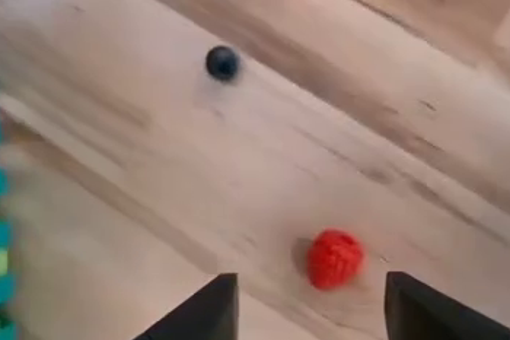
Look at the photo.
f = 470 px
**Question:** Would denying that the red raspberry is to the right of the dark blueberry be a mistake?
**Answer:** yes

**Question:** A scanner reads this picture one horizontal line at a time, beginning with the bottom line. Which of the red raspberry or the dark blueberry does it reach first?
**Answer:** the red raspberry

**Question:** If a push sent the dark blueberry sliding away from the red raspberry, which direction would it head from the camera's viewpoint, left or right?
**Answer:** left

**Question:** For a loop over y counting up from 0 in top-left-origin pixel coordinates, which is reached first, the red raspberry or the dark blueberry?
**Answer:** the dark blueberry

